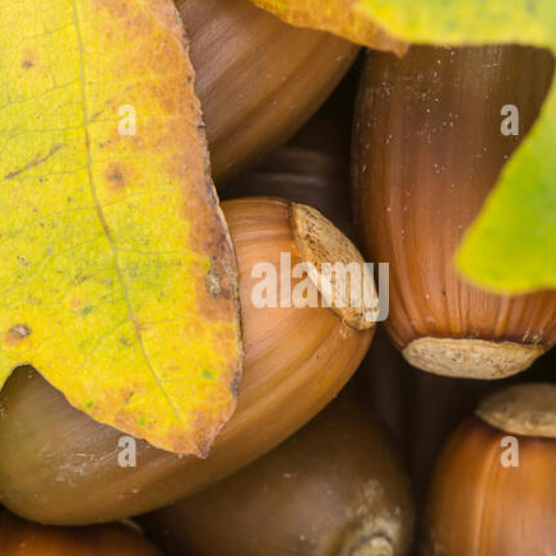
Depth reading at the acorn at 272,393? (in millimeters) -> 138 mm.
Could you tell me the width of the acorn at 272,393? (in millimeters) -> 17 mm.
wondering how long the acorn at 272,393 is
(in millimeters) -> 28 mm.
